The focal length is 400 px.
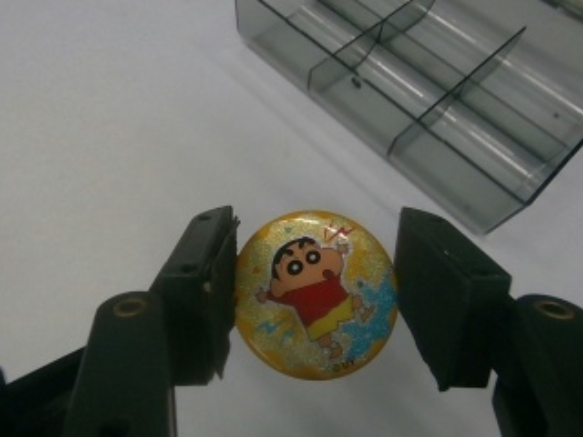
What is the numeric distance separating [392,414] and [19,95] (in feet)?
0.844

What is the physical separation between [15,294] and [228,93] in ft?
0.496

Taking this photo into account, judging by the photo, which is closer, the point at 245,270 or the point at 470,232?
the point at 245,270

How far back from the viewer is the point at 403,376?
0.565 ft

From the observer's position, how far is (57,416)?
0.059 metres

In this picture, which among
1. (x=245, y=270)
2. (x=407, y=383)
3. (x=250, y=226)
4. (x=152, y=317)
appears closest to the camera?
(x=152, y=317)

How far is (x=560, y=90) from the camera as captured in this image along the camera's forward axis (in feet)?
0.781

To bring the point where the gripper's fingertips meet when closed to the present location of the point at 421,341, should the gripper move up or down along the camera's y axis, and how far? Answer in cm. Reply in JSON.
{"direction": "down", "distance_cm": 1.9}

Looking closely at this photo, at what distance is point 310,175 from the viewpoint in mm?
212

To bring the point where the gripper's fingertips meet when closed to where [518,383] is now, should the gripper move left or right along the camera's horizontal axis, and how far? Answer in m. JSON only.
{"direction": "right", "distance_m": 0.031}

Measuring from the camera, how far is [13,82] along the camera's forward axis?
0.738 feet

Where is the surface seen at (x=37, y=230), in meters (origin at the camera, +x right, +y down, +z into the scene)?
(-0.124, 0.006, 0.188)

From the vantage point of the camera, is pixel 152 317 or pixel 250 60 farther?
pixel 250 60

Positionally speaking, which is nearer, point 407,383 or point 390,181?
point 407,383

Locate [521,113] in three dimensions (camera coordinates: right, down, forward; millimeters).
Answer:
(134, -61, 234)

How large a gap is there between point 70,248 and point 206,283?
147mm

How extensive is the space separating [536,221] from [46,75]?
0.287 metres

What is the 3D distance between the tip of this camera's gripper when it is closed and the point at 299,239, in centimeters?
2.3

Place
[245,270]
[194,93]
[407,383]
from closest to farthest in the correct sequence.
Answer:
[245,270], [407,383], [194,93]

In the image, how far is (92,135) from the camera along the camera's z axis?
0.213 meters

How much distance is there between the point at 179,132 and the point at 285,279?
0.157 metres

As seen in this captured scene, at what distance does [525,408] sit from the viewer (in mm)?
62

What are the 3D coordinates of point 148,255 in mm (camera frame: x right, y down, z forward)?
(-68, 18, 187)

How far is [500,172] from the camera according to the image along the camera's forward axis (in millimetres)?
218

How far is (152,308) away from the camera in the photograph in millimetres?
65

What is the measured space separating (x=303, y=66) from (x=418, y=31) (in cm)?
9.2

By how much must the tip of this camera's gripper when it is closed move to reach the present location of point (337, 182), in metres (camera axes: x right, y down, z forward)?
(0.020, -0.025, 0.099)
